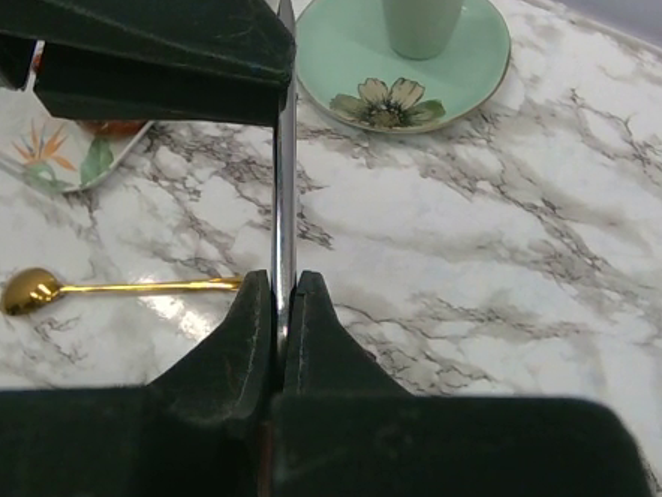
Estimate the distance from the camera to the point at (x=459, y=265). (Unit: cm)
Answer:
46.0
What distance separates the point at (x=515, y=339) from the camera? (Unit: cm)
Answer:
43.4
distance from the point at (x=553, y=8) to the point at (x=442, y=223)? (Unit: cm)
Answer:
26.8
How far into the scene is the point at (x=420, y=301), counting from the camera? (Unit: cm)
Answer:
45.0
